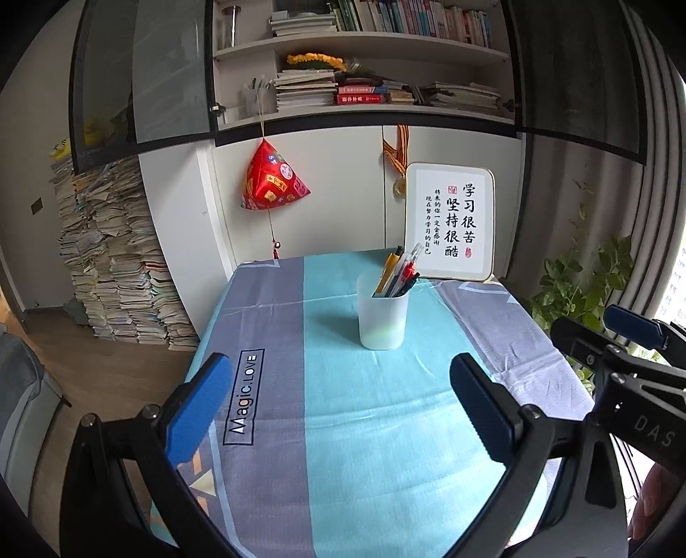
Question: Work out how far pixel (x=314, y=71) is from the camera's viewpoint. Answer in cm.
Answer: 62.8

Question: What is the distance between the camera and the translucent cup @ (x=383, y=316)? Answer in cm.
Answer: 33.4

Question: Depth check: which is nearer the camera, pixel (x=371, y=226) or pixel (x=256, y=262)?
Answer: pixel (x=256, y=262)

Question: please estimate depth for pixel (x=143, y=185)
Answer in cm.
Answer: 68.9

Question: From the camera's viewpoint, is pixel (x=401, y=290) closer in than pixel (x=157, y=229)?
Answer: yes

